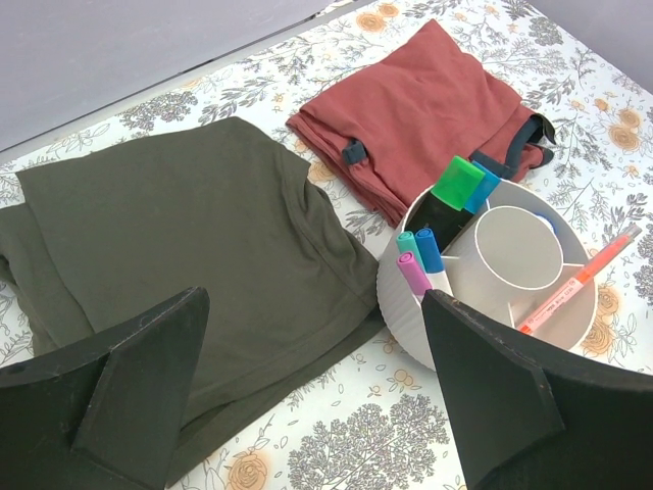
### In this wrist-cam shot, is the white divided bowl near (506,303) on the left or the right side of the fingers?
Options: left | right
right

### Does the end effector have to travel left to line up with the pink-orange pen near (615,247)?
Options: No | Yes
No

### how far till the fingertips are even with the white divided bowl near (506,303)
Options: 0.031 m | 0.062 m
0.062 m

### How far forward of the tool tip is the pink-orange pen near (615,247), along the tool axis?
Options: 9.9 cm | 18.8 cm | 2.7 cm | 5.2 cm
9.9 cm

